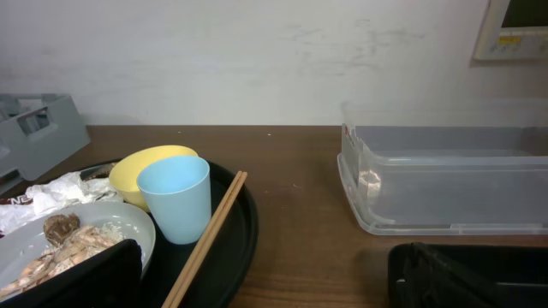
Which way should the round pale grey-white plate @ (x=23, y=244) be pushed to move it toward the middle of the photo, right or left? right
To centre the round pale grey-white plate @ (x=23, y=244) in the photo, should the camera be panned right or left? left
